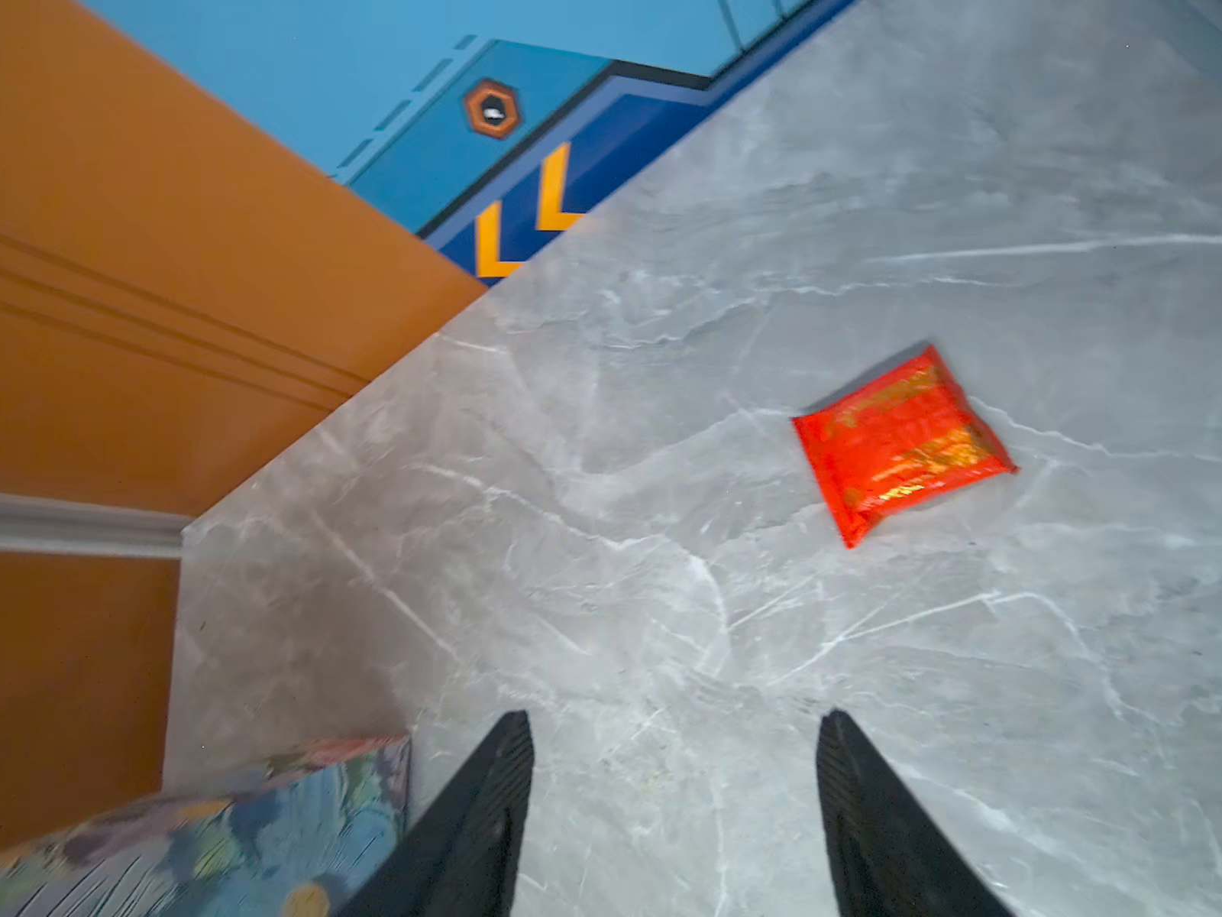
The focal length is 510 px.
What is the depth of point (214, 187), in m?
0.406
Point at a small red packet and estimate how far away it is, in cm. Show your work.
Position in the image: (900, 444)
Edge pixels: (872, 381), (928, 499)
Size in pixels = sqrt((928 - 872)**2 + (499 - 381)**2) = 131 px
Physical size ~ 7.2 cm
Depth = focal length * physical size / size in pixels = 510 * 7.2 / 131 = 28.0 cm
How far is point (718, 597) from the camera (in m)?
0.346
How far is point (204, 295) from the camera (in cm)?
47.7
